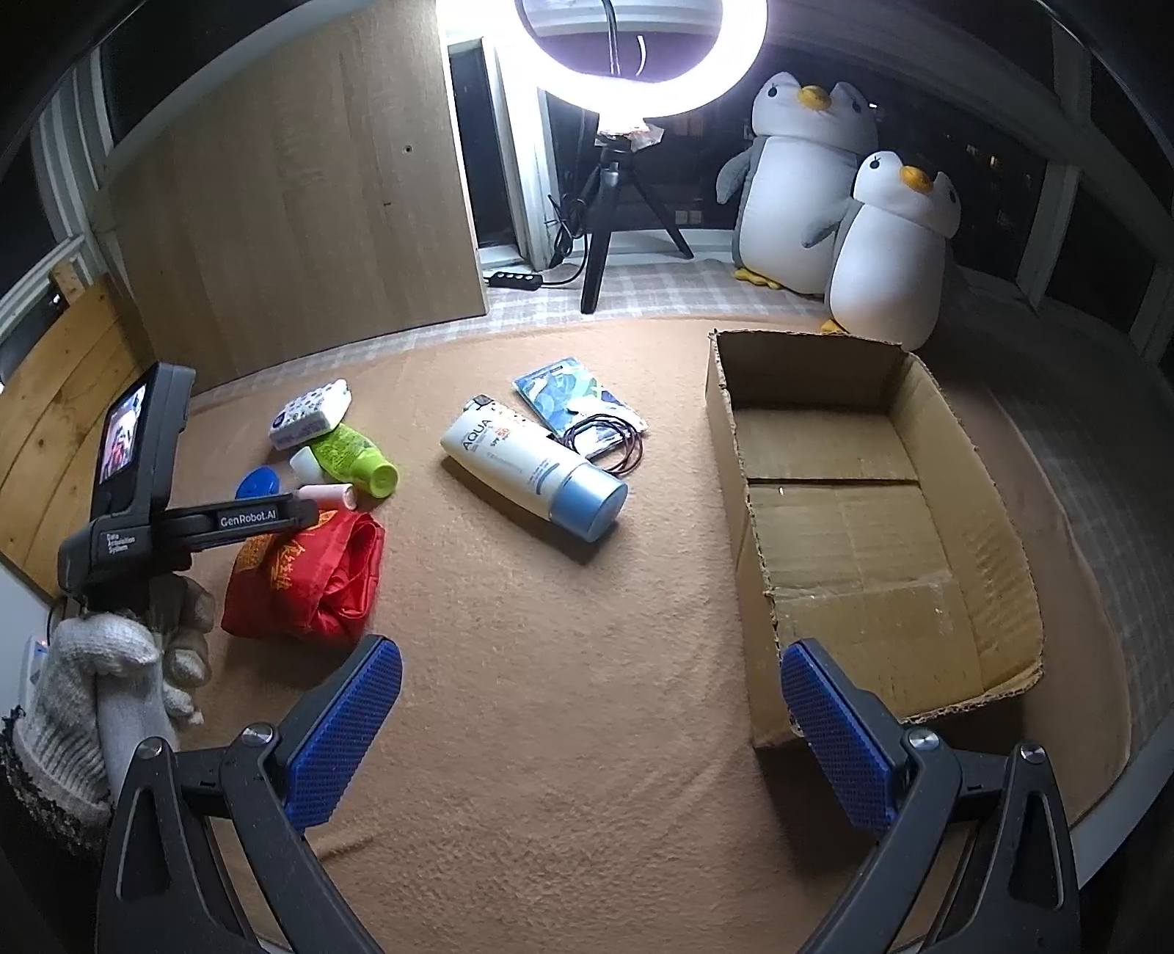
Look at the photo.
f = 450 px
Determine the physical width of the blue cap located at x=588, y=501. In cm, please. Just the number.
Answer:
3.6
Along the viewing direction, how far away is the cardboard box located at x=874, y=538, in cm? Just the number.
Answer:
25.5
depth from camera for the blue cap located at x=588, y=501
In cm, please. Just the number.
Answer:
26.3
